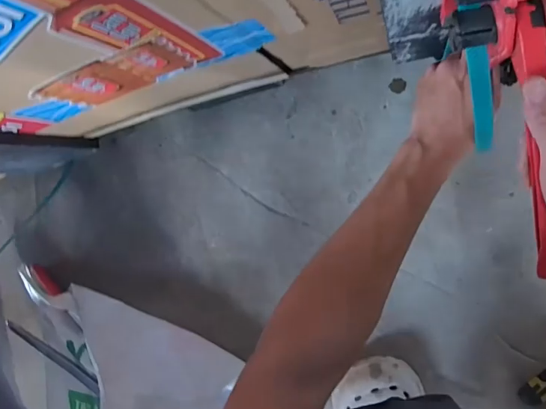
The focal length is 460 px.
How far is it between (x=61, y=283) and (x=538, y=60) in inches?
28.29

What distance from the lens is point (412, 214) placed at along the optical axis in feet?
1.246

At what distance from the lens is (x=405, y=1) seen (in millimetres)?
298

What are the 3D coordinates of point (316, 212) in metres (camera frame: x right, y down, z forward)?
(0.054, 0.010, 0.568)

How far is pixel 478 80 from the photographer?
30.8cm

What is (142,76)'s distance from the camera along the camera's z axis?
41.6 cm

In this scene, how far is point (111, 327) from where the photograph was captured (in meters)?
0.583

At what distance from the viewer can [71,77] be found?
371 millimetres

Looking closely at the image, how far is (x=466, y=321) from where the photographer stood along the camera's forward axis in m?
0.515

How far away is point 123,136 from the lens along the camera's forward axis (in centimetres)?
65.9

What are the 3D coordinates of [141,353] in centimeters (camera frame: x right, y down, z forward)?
(-18.3, 19.2, 57.1)

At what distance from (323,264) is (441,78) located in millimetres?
190

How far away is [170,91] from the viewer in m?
0.528

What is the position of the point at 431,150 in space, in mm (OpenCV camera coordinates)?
(139, -48, 389)
